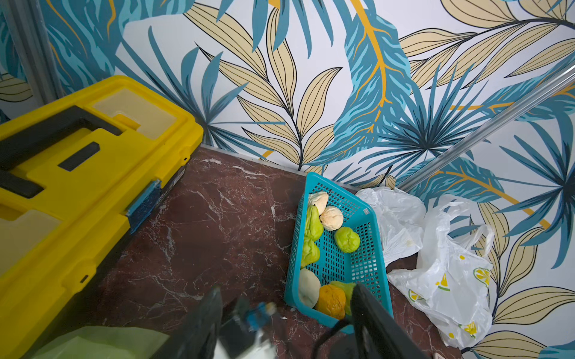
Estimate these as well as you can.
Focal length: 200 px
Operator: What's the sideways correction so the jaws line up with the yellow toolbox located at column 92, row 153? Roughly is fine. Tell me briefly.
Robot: 10 inches to the left, approximately.
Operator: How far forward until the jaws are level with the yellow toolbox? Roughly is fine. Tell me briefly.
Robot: Roughly 7 inches.
